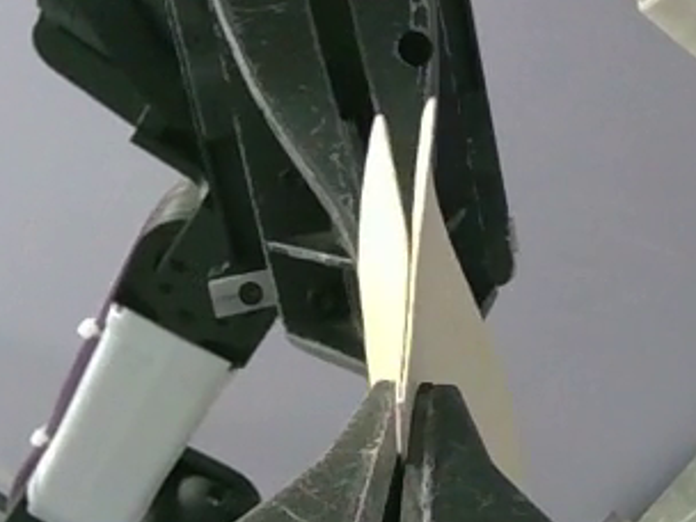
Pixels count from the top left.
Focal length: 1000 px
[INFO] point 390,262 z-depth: 17.2 centimetres
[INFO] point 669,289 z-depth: 82.3 centimetres
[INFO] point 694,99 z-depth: 77.4 centimetres
